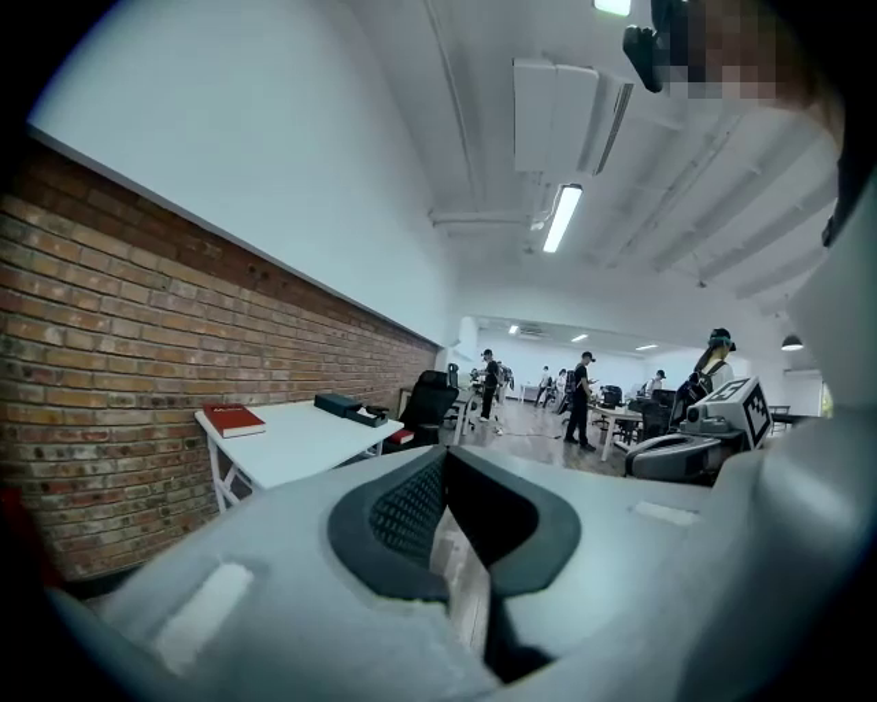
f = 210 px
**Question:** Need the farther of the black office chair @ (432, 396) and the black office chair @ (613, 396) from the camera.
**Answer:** black office chair @ (613, 396)

